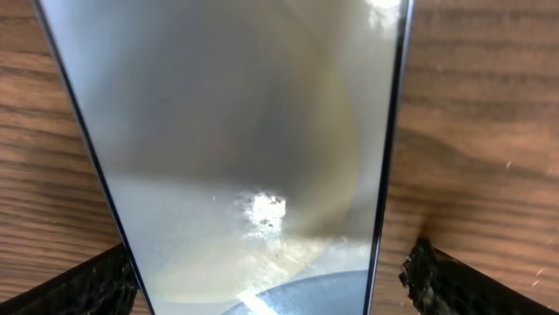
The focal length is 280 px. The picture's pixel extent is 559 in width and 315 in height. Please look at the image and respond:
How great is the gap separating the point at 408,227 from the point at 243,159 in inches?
2.27

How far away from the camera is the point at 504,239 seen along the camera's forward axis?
93 mm

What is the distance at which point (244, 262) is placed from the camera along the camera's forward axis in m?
0.096

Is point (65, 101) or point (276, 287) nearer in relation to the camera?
point (65, 101)

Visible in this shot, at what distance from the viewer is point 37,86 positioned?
75mm

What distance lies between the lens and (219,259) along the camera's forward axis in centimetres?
9.6

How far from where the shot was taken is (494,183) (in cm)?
8.4

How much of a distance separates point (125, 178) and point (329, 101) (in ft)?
0.208

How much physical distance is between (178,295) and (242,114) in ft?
0.242

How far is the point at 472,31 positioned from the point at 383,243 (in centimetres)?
6.6

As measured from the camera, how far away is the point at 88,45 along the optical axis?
69mm

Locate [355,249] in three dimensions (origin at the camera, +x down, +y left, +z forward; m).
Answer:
(0.030, -0.025, 0.094)

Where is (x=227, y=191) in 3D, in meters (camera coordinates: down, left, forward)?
(0.010, 0.016, 0.085)

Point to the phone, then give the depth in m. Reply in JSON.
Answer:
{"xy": [245, 131], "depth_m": 0.077}

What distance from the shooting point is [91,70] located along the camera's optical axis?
0.235 feet

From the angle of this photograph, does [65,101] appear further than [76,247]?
No

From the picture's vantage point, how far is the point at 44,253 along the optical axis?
0.101 m
